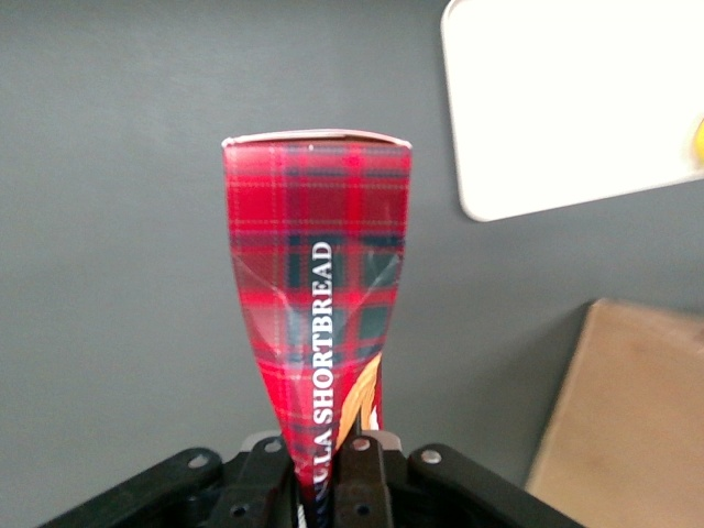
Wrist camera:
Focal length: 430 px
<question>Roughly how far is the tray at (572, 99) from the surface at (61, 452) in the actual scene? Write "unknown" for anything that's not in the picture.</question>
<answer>32.2in</answer>
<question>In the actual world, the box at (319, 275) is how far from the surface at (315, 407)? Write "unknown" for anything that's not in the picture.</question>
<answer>1.3in</answer>
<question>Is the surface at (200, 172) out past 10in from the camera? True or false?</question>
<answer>true</answer>
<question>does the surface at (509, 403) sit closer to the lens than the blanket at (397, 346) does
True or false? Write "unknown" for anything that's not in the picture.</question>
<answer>unknown</answer>
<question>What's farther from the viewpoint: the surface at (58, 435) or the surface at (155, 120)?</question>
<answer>the surface at (58, 435)</answer>
